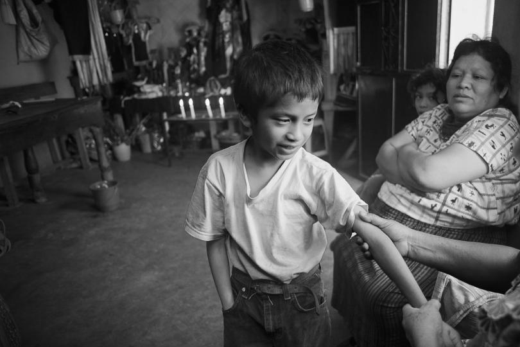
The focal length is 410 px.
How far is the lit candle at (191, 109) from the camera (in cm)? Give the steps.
Endpoints: (190, 98), (193, 119)
Physical span ~ 30.5 cm
Span in the image = sqrt((193 - 190)**2 + (119 - 98)**2) = 21 px
Distance from the camera = focal length * physical span / span in the image = 410 * 30.5 / 21 = 595.5 cm
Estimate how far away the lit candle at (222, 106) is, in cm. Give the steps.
Endpoints: (220, 96), (223, 117)
Physical span ~ 29.9 cm
Span in the image = sqrt((223 - 220)**2 + (117 - 96)**2) = 21 px
Distance from the camera = focal length * physical span / span in the image = 410 * 29.9 / 21 = 583.8 cm
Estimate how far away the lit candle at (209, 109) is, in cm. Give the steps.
Endpoints: (206, 98), (211, 118)
Physical span ~ 29.5 cm
Span in the image = sqrt((211 - 206)**2 + (118 - 98)**2) = 21 px
Distance from the camera = focal length * physical span / span in the image = 410 * 29.5 / 21 = 576.0 cm
